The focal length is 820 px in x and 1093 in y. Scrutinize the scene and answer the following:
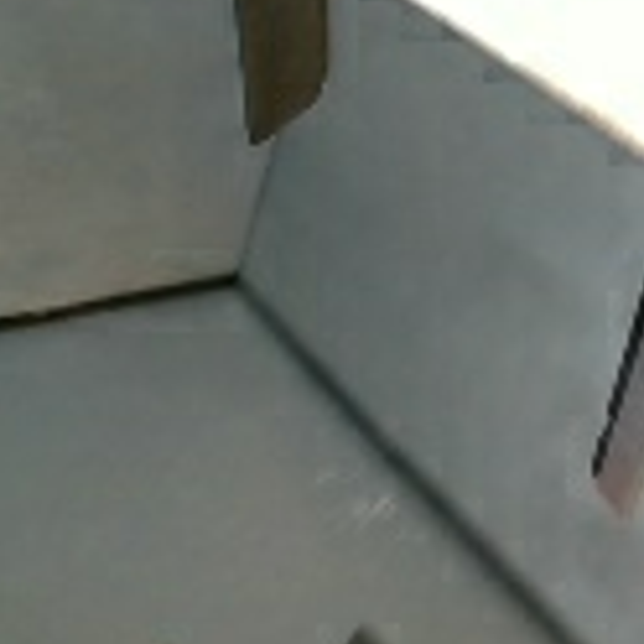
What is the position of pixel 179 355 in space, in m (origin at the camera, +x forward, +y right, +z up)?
(0.490, -0.084, -0.016)

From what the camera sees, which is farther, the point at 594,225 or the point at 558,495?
the point at 594,225

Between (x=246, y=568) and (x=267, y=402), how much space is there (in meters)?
0.113

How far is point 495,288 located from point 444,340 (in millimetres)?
39

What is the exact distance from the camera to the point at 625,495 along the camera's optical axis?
4.88 inches

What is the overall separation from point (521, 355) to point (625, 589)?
0.116m

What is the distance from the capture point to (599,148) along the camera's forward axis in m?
0.494

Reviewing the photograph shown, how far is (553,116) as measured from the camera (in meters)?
0.515

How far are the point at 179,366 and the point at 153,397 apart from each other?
31 millimetres

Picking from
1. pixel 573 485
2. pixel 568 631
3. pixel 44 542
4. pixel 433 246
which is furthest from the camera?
pixel 433 246

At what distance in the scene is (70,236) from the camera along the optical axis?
0.487 meters

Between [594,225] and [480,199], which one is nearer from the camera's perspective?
[594,225]

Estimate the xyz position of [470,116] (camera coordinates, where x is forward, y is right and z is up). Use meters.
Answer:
(0.539, 0.098, 0.100)

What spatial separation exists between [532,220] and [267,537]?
0.219 m

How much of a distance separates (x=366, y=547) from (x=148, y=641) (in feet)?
0.401

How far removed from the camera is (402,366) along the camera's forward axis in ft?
1.585

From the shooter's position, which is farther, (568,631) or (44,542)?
(568,631)

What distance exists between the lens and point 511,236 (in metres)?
0.492

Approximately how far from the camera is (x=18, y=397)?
426 mm

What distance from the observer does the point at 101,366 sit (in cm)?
46.3

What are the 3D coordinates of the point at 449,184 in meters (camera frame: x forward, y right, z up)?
(0.524, 0.082, 0.065)

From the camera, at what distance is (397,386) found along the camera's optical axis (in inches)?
18.86

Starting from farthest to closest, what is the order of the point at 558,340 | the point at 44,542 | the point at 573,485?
1. the point at 558,340
2. the point at 573,485
3. the point at 44,542
